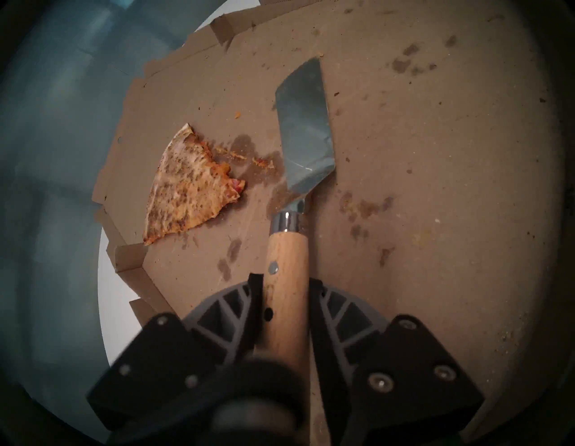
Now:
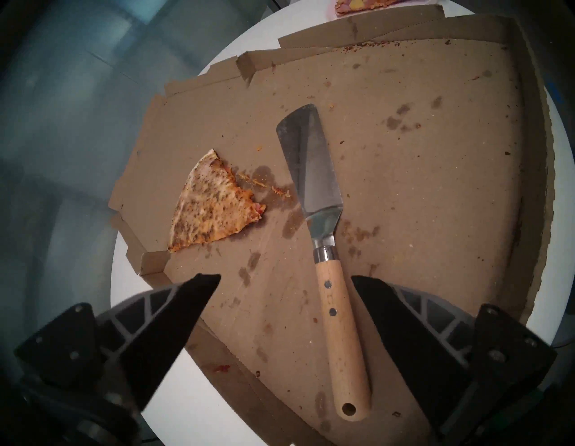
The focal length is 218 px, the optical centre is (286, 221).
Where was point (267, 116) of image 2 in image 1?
[247, 78]
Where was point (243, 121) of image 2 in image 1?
[220, 88]
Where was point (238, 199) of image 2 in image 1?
[213, 176]
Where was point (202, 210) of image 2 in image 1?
[176, 194]
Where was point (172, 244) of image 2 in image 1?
[147, 236]
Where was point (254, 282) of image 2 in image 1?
[234, 276]
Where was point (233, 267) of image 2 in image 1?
[211, 259]
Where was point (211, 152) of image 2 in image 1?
[186, 127]
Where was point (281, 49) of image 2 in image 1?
[261, 6]
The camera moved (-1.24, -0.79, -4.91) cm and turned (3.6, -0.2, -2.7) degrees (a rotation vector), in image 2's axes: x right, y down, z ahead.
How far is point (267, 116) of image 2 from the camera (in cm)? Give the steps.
In image 1: (247, 78)
Lens distortion: too large to triangulate
Estimated depth ≈ 31.7 cm
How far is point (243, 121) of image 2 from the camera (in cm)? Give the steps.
In image 1: (220, 88)
Lens distortion: too large to triangulate
Estimated depth ≈ 35.3 cm
